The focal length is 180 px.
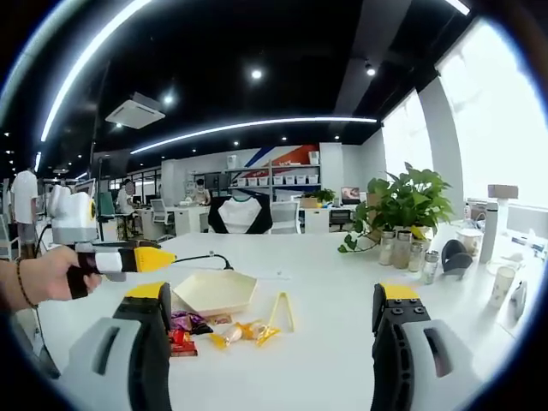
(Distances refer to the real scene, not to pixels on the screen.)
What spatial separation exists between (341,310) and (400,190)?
1.512ft

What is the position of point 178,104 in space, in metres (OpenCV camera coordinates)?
(-1.806, -1.937, 2.738)

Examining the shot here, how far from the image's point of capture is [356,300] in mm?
347

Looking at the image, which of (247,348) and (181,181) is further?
(181,181)

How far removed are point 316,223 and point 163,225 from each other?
334.5cm

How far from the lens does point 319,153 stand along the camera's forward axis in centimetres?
479.8

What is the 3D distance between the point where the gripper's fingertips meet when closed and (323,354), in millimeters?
212

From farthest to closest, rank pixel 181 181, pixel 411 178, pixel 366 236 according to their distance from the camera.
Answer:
1. pixel 181 181
2. pixel 366 236
3. pixel 411 178

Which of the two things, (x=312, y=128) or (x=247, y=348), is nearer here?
(x=247, y=348)

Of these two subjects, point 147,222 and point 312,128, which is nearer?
point 147,222

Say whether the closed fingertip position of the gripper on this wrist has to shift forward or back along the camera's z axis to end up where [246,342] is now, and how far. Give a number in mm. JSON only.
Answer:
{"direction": "forward", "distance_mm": 118}

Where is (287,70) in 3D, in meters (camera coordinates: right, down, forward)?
(0.233, -2.054, 2.202)

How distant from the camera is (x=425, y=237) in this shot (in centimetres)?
43.8

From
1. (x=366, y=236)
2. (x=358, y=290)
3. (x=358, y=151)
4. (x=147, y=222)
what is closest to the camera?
(x=358, y=290)

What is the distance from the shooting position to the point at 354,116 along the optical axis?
11.025 ft

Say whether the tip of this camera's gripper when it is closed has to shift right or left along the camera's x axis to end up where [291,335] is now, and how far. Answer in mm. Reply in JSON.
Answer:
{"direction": "right", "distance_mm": 24}

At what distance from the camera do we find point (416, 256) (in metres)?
0.412

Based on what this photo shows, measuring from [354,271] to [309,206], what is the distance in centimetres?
232.9

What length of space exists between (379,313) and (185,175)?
6.225 meters

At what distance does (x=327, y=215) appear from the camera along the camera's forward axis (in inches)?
106.38

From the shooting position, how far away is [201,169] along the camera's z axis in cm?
544.1

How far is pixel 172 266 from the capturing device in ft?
1.867

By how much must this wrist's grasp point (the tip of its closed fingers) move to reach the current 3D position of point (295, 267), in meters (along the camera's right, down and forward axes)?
(0.070, 0.162, 0.461)

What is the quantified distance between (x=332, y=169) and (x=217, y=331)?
493.2 centimetres

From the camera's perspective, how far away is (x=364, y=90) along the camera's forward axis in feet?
7.659

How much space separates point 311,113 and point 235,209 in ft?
10.698

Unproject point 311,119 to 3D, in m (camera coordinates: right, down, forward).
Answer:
(0.793, -1.720, 3.304)
